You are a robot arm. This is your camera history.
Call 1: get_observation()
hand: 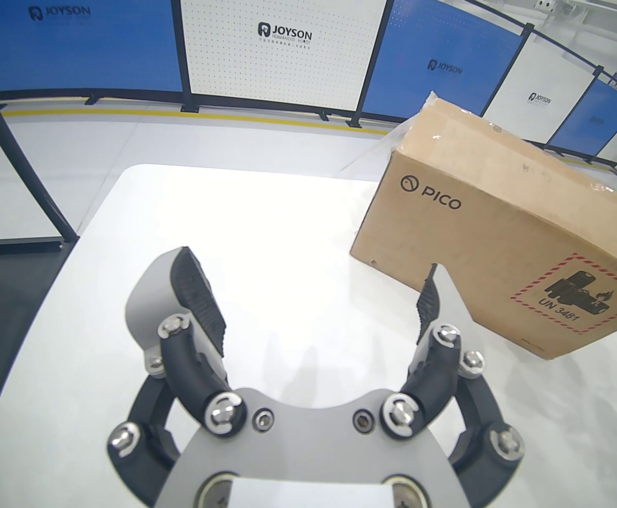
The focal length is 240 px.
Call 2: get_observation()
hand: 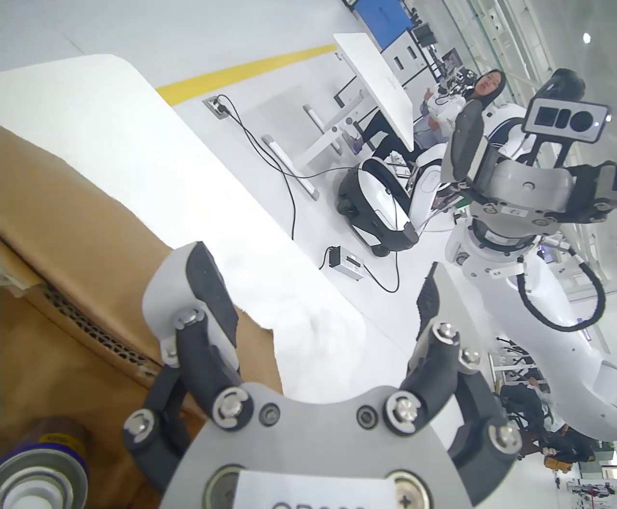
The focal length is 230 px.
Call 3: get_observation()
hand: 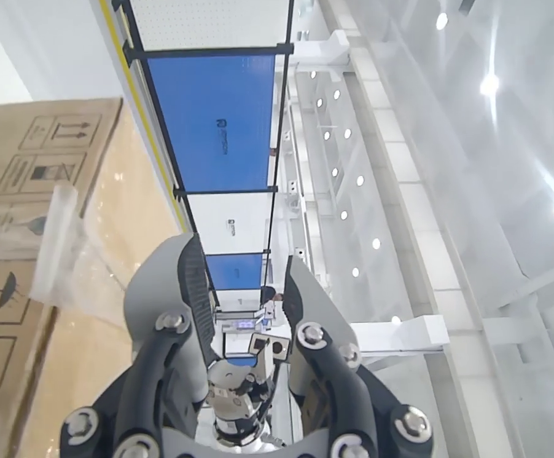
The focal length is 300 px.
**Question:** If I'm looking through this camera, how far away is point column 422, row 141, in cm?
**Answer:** about 983.8 centimetres

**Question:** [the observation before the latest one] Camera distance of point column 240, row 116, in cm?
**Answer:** about 131.1 centimetres

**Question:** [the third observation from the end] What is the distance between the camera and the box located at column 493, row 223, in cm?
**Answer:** about 22.5 centimetres

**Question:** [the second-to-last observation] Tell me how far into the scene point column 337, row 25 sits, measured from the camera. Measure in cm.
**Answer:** about 365.2 centimetres

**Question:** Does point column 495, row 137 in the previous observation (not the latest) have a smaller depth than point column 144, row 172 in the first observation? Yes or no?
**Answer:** no

